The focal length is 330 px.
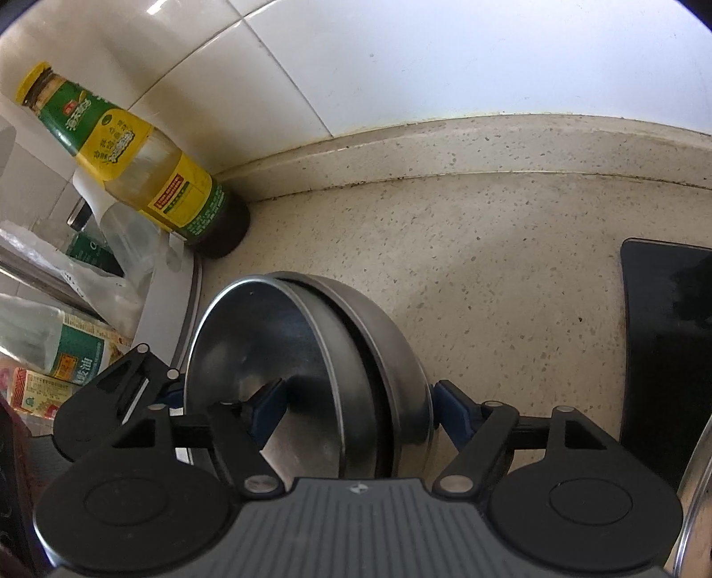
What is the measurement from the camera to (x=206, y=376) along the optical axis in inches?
5.87

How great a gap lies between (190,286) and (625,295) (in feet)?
1.148

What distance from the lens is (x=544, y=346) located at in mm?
164

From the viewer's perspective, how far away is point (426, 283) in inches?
8.30

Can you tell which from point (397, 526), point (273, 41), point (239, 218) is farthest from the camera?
point (239, 218)

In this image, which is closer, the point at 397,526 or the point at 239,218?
the point at 397,526

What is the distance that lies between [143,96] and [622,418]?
419 millimetres

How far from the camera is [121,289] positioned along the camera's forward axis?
0.257 metres

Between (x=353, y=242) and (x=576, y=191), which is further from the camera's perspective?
(x=353, y=242)

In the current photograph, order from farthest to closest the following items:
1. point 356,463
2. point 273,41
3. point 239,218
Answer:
point 239,218
point 273,41
point 356,463

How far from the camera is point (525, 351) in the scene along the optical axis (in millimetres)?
168

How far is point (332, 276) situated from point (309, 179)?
0.325ft

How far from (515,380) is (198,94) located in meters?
0.308

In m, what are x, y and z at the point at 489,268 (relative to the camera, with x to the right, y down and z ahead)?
(0.083, -0.022, 0.195)

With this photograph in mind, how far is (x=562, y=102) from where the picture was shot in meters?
0.152

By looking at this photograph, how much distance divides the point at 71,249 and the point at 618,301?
58.2cm

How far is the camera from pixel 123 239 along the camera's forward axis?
10.91 inches

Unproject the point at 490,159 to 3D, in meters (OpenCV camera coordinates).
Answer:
(0.095, -0.103, 0.207)

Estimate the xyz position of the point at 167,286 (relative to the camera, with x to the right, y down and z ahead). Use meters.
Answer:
(-0.171, -0.017, 0.268)

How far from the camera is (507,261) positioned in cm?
19.2

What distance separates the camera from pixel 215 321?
141 mm

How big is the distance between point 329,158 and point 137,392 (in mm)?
217

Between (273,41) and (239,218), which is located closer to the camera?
(273,41)
